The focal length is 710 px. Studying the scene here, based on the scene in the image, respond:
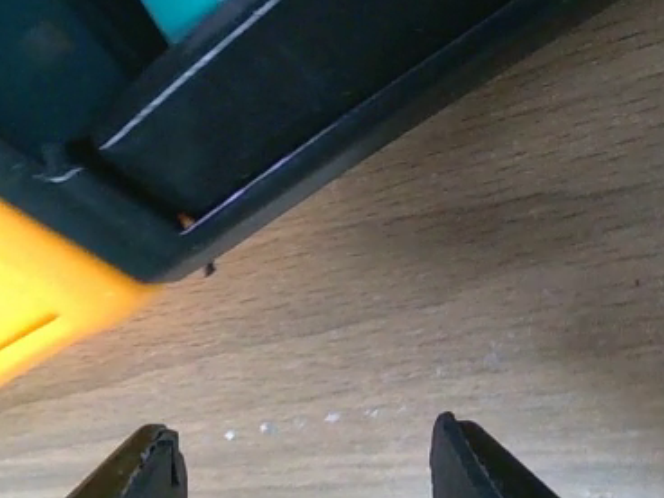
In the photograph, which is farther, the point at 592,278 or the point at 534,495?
the point at 592,278

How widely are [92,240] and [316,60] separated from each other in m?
0.043

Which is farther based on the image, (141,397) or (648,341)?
(141,397)

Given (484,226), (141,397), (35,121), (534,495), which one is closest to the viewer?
(534,495)

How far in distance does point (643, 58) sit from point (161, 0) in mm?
75

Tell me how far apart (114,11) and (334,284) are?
0.203 ft

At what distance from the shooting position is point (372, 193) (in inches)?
4.93

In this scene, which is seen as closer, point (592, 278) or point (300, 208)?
point (592, 278)

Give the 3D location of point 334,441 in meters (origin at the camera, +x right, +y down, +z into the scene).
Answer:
(0.000, 0.036, 0.134)

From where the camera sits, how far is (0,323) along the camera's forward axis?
0.409 feet

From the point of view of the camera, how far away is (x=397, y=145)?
12.2 cm

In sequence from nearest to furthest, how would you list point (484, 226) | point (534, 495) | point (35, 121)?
point (534, 495) → point (35, 121) → point (484, 226)

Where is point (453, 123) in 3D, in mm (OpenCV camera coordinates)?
(20, -21, 116)

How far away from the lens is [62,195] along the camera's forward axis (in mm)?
94

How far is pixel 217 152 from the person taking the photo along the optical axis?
0.094 m

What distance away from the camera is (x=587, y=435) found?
0.110 meters

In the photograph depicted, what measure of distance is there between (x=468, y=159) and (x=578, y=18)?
3.7 cm

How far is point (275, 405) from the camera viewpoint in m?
0.140

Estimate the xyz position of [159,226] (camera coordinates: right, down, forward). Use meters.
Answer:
(-0.025, -0.003, 0.100)

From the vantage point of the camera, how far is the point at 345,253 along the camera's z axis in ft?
0.424

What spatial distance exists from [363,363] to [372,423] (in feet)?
0.036

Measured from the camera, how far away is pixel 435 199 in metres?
0.119

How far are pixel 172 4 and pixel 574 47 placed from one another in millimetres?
64
